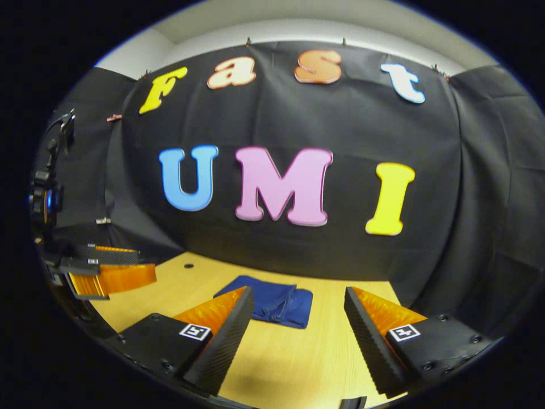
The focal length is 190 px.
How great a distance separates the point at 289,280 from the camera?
2.496 ft

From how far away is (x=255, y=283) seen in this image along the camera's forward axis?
68.0 cm

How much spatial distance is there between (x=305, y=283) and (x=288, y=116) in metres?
0.800

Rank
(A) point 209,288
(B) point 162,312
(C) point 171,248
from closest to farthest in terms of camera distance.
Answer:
(B) point 162,312 → (A) point 209,288 → (C) point 171,248

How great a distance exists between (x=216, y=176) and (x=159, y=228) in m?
0.535

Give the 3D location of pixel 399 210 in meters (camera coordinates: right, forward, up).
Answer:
(0.496, 0.589, -0.024)

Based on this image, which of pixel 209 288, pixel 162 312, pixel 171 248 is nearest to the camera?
pixel 162 312

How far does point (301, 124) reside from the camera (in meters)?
0.625

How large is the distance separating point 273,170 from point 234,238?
390 mm

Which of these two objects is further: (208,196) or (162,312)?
(208,196)

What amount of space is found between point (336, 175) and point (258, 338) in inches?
27.18

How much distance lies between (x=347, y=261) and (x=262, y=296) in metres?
0.393

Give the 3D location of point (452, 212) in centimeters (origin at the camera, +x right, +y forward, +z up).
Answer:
(79.4, 50.7, -3.5)

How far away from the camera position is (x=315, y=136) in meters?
0.623

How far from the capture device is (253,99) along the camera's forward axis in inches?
25.24

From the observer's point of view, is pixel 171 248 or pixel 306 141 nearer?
pixel 306 141

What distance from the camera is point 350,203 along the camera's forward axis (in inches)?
25.34

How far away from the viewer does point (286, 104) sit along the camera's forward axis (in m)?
0.621

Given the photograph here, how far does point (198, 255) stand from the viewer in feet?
3.117

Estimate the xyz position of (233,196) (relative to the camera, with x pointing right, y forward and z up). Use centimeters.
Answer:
(-16.7, 75.5, 3.7)

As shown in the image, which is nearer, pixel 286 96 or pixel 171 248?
pixel 286 96

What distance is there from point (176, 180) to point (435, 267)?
1381 millimetres

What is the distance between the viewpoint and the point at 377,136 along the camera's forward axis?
561mm
